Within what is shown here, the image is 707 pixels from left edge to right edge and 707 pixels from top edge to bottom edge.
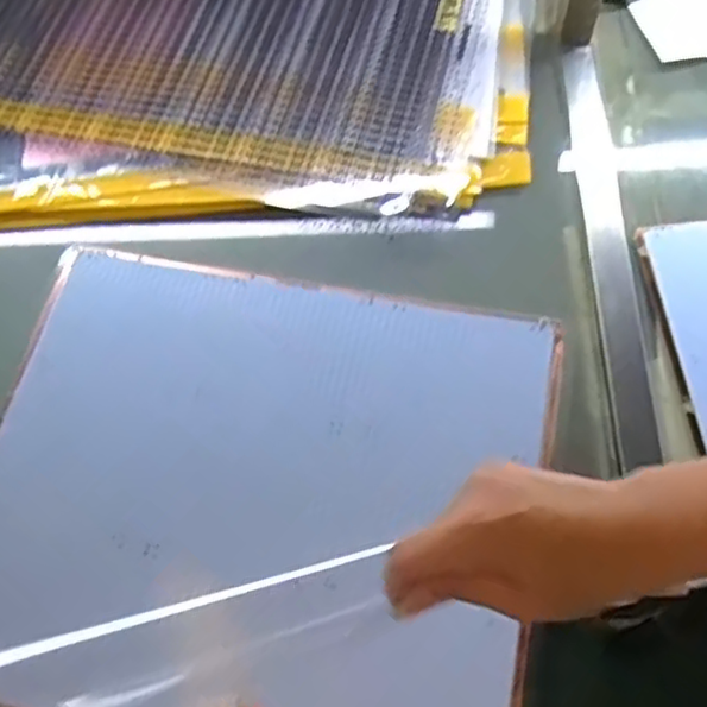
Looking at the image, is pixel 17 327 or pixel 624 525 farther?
pixel 17 327

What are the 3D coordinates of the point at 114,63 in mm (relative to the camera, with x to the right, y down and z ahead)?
(-223, -271, 725)

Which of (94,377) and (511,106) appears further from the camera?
(511,106)

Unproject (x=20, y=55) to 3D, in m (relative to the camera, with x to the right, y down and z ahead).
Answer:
(-0.319, -0.286, 0.743)

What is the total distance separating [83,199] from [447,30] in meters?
0.362

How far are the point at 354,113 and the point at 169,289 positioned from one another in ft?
0.729

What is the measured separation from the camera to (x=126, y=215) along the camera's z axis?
0.666m

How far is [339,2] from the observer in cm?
74.5

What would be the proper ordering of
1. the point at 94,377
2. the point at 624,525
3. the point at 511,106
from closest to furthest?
the point at 624,525
the point at 94,377
the point at 511,106

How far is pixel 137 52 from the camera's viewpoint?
72.8 cm

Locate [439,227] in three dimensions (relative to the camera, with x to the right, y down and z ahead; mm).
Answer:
(70, -103, 644)

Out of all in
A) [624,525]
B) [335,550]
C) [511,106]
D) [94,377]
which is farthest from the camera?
[511,106]

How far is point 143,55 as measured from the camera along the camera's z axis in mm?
725

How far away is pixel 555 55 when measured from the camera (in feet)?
2.370

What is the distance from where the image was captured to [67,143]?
695 millimetres

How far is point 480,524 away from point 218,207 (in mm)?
401

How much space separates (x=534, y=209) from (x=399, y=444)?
232 millimetres

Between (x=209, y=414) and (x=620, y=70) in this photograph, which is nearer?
(x=209, y=414)

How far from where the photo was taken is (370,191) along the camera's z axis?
0.650m

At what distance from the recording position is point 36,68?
73.3 cm

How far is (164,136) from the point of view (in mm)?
686

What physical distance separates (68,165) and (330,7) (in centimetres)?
28.8

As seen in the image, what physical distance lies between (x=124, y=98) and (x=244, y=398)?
0.316 metres
